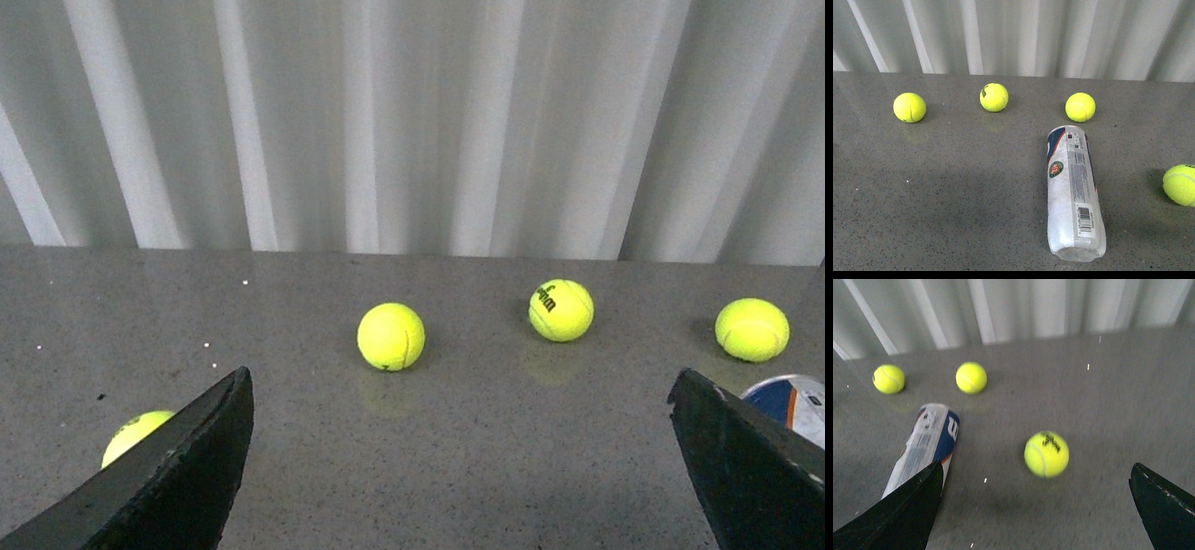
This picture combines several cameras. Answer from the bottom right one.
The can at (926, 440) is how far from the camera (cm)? The depth is 34.6 cm.
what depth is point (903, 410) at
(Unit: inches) Looks like 19.8 in.
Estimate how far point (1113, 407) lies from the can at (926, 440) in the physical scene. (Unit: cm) Estimated: 34.3 cm.
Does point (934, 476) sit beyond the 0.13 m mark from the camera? No
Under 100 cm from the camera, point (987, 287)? Yes
